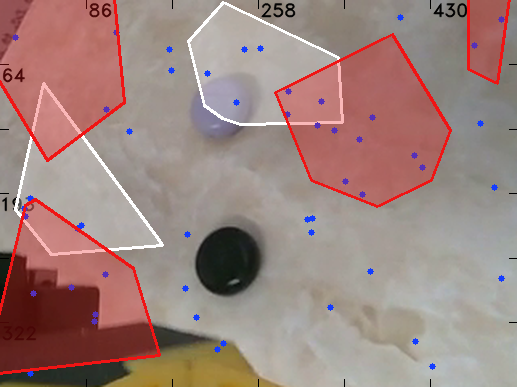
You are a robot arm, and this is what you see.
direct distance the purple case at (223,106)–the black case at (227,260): 12.2 cm
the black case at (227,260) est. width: 4.9 cm
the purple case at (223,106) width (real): 4.8 cm
